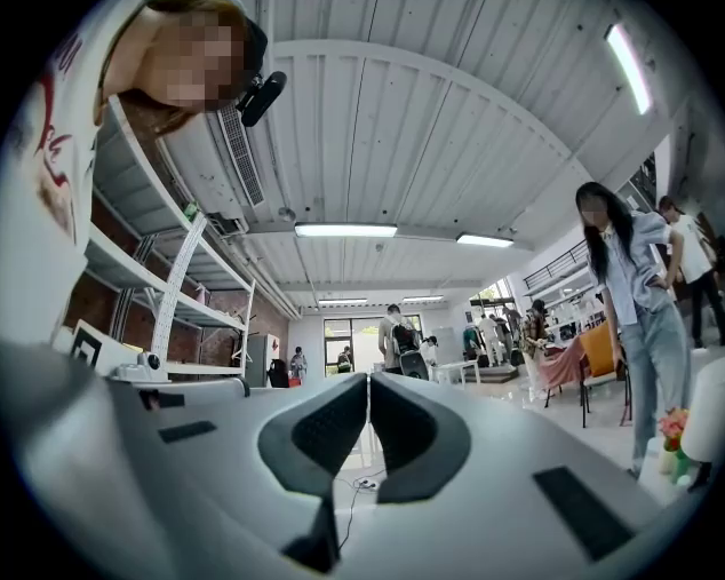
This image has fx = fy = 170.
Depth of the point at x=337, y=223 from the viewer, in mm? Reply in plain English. In this image, the depth of the point at x=337, y=223 is roughly 1935 millimetres.
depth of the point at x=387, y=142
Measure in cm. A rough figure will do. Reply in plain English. The range from the camera to the point at x=387, y=142 is 141 centimetres.
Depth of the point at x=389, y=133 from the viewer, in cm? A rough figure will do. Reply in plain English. Seen from the camera, the point at x=389, y=133 lies at a depth of 132 centimetres.
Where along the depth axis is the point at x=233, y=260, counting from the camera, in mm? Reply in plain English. The point at x=233, y=260 appears at a camera distance of 2393 millimetres.
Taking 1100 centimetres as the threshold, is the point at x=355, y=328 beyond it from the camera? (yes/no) no
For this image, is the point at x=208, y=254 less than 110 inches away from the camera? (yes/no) yes
